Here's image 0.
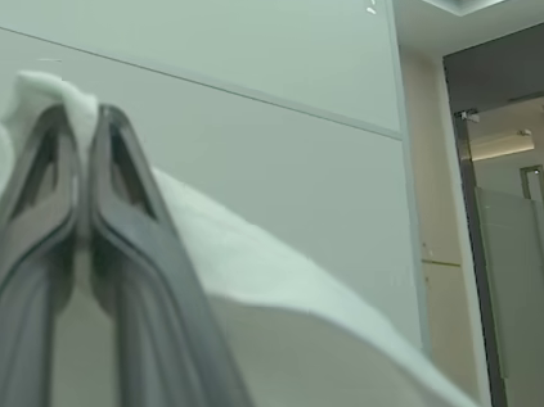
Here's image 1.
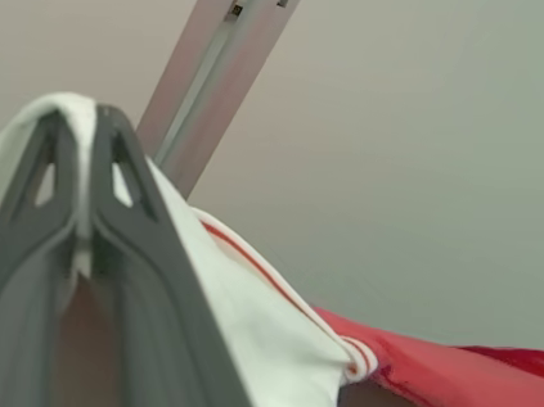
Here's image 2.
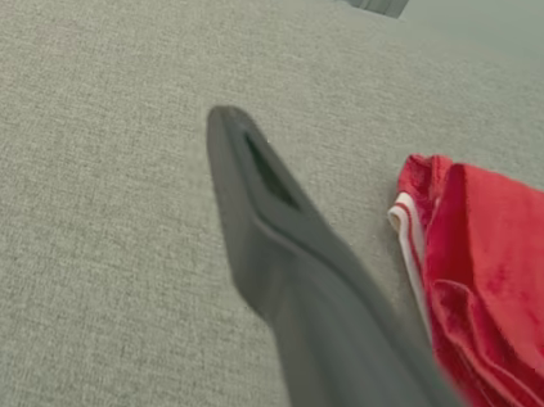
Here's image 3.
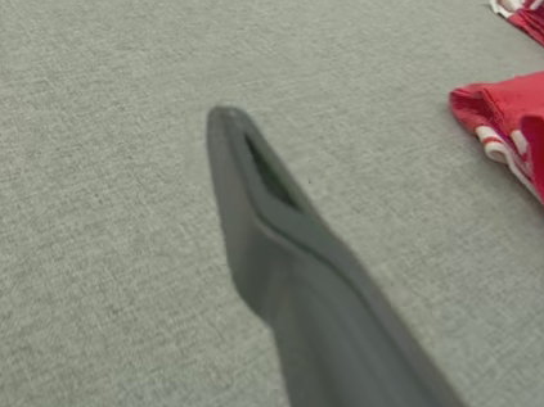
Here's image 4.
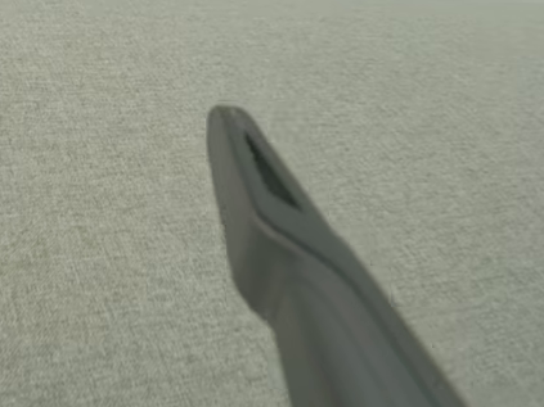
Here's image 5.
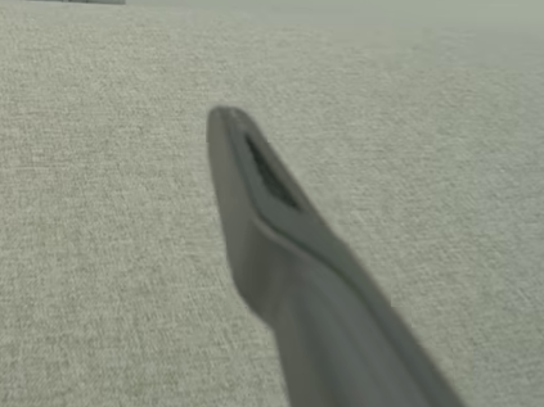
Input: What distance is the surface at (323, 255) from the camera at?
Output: 0.08 m
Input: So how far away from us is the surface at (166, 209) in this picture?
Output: 0.23 m
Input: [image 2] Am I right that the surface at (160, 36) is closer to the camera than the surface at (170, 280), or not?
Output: no
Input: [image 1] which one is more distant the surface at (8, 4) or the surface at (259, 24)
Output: the surface at (259, 24)
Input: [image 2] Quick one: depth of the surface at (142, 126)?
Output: 0.28 m
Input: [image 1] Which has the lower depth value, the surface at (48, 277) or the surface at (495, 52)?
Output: the surface at (48, 277)
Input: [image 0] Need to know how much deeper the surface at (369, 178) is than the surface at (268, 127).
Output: 0.20 m
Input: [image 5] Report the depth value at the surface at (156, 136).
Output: 0.26 m
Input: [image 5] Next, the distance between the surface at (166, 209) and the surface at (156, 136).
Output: 0.04 m
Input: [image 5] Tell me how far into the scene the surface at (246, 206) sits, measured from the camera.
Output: 0.09 m
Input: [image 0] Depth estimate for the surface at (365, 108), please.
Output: 1.40 m
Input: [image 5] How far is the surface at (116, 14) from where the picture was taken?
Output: 0.35 m
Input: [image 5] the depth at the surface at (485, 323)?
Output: 0.25 m
